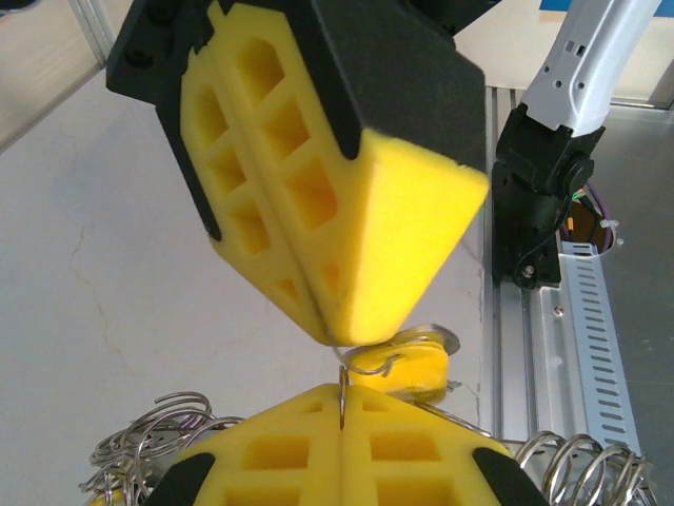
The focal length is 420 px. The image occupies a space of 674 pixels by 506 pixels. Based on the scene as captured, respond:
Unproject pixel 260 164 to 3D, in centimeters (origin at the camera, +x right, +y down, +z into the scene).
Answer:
(-1.4, -1.6, 7.7)

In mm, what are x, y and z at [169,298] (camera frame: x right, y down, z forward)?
(-182, 50, 447)

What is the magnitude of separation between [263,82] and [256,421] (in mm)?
62

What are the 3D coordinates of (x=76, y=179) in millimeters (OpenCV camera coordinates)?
(-367, -102, 577)

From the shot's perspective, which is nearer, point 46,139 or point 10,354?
point 10,354

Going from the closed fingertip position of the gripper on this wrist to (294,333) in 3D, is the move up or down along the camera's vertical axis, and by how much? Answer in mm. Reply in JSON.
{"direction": "down", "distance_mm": 47}

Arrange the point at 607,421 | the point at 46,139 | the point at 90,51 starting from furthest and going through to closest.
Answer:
the point at 90,51, the point at 46,139, the point at 607,421

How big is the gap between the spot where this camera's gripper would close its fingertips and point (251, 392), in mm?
311

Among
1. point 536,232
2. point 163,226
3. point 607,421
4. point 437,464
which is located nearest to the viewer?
point 437,464

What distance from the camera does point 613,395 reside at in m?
0.368

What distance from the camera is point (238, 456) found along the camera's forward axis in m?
0.064

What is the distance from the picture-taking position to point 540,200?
428 mm

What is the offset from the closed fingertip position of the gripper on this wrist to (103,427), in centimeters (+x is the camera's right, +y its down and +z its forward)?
(-20.8, 11.9, 26.8)

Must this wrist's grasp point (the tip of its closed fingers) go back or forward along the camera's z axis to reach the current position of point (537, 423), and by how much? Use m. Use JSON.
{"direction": "forward", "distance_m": 0.261}

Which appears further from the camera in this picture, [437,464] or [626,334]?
[626,334]

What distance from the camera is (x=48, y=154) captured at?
2.019ft

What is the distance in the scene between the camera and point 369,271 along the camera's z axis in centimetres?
6.8

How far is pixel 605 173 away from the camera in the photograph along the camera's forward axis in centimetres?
55.6

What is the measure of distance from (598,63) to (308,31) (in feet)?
1.209

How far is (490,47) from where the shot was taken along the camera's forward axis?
2.160 feet

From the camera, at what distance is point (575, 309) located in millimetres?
425

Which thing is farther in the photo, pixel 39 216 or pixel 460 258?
pixel 39 216

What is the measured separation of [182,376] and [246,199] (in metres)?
0.356

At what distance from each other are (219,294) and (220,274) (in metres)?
0.027

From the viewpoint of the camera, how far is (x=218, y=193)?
0.088 m

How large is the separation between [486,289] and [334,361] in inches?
7.13

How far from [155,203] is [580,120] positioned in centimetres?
49.0
